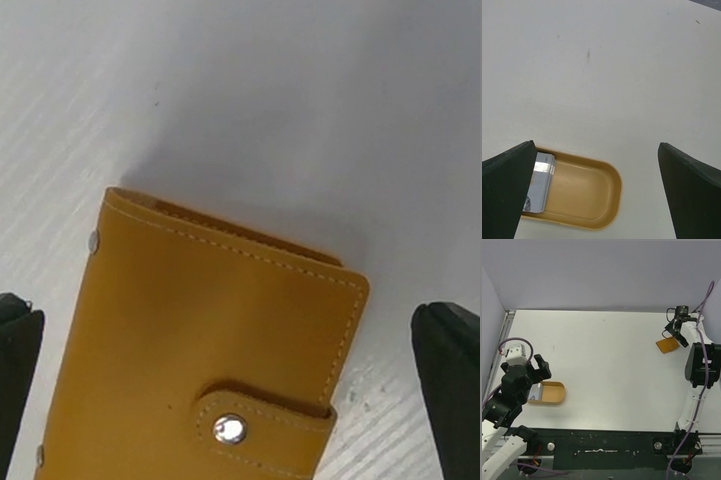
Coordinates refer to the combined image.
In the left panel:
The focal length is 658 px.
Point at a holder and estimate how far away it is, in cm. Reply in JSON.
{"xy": [196, 388], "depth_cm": 18.9}
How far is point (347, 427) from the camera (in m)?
0.202
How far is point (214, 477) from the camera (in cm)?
19.3
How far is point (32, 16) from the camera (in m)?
0.192
